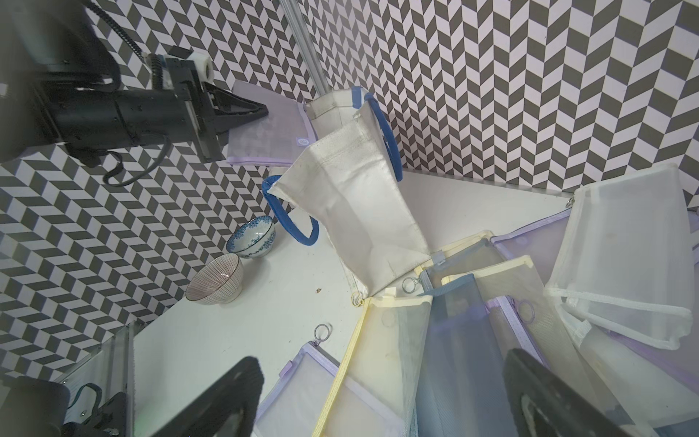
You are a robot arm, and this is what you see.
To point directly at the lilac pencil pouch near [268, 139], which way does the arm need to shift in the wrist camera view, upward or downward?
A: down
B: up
B: up
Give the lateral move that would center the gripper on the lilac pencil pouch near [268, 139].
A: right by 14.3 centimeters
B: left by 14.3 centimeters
B: left by 14.3 centimeters
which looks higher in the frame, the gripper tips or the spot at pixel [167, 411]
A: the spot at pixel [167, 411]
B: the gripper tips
B: the gripper tips
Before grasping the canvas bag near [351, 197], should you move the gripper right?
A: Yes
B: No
B: No
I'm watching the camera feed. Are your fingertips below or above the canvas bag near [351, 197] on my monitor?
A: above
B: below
B: below
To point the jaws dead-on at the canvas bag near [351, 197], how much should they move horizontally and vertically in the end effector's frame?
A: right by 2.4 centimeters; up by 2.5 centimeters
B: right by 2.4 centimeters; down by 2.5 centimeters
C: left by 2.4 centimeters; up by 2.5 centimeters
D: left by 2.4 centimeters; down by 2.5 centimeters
D: left by 2.4 centimeters; down by 2.5 centimeters
